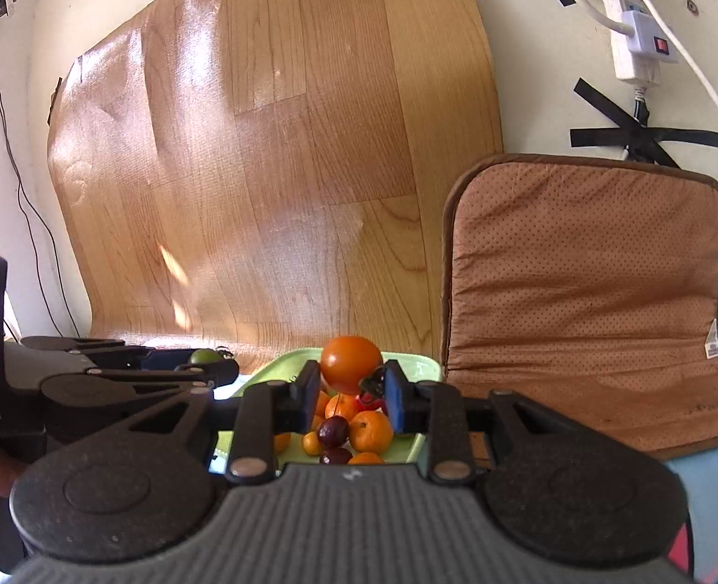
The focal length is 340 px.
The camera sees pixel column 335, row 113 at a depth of 0.30 m.
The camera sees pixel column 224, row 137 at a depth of 0.34 m.
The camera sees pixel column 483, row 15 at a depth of 0.24 m.
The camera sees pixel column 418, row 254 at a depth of 0.36 m.
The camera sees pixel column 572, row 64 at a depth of 0.24 m.
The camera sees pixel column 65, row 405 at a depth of 0.09 m.
